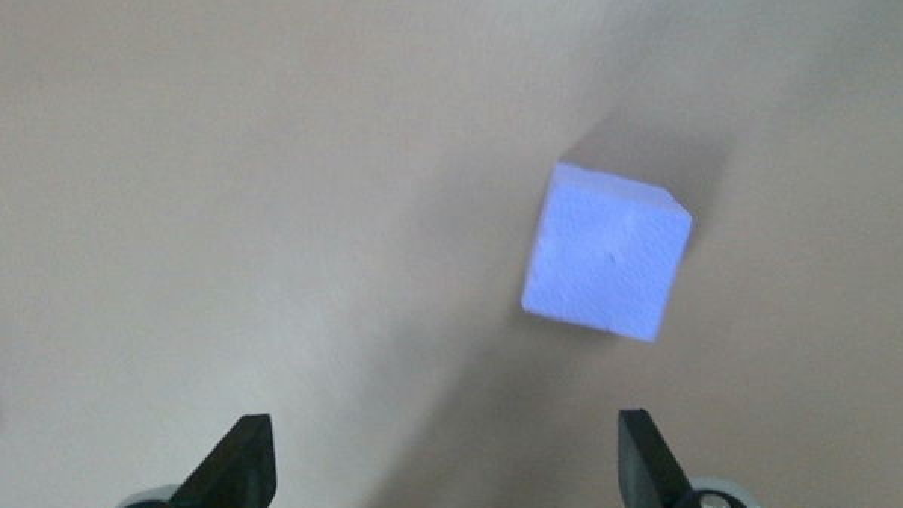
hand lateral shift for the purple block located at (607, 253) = 6.2 cm right
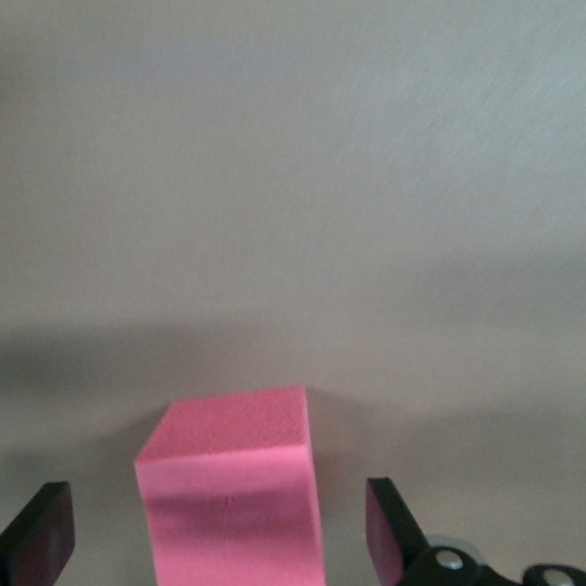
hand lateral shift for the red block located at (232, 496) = 0.4 cm right
